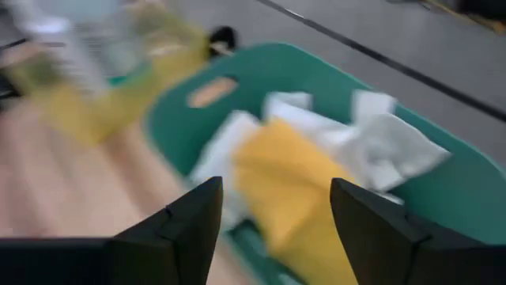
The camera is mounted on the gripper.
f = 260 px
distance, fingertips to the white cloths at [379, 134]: 16.1 centimeters
